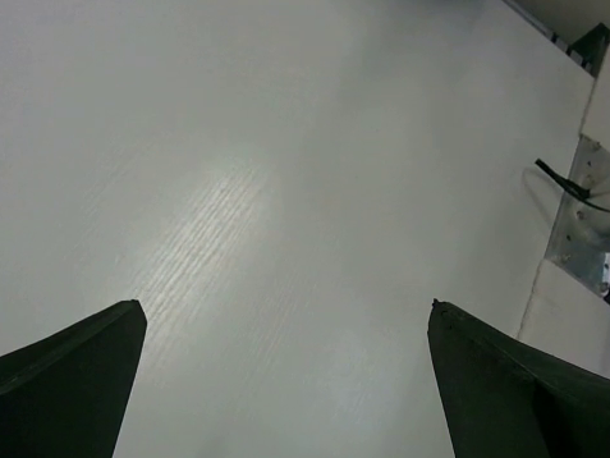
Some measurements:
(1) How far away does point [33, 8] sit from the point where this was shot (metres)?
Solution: About 0.435 metres
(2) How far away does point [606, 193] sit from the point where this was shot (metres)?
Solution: About 0.570 metres
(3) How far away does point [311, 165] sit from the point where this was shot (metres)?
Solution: About 0.485 metres
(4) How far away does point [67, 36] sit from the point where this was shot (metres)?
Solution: About 0.438 metres
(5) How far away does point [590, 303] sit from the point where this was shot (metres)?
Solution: About 0.561 metres
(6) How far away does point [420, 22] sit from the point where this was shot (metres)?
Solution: About 0.610 metres
